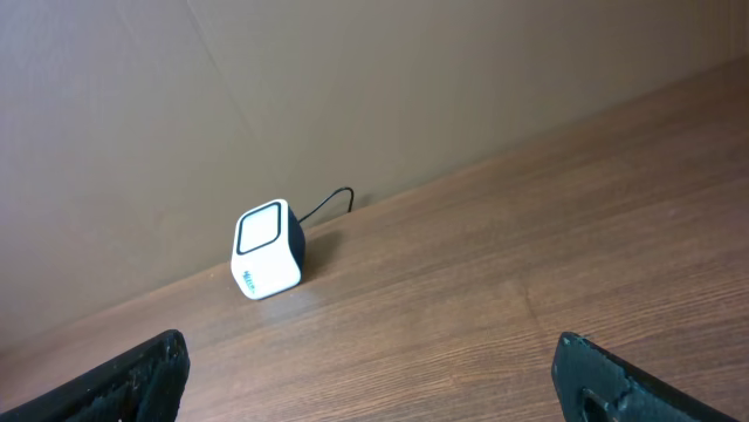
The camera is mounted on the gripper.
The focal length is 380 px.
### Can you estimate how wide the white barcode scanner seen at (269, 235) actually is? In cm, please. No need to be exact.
11 cm

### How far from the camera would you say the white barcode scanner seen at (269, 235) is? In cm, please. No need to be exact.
52 cm

